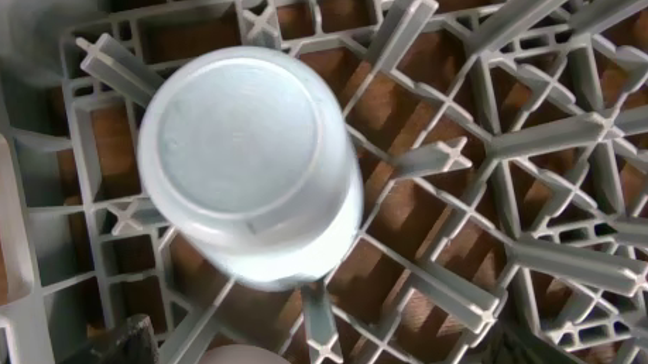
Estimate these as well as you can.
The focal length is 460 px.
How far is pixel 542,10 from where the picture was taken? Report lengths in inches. 7 in
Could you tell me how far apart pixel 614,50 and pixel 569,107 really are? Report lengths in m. 0.04 m
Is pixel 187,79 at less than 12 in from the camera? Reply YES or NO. YES
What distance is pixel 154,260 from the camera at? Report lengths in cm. 23 cm
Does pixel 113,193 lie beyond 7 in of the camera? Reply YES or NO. YES
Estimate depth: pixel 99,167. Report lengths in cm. 23 cm
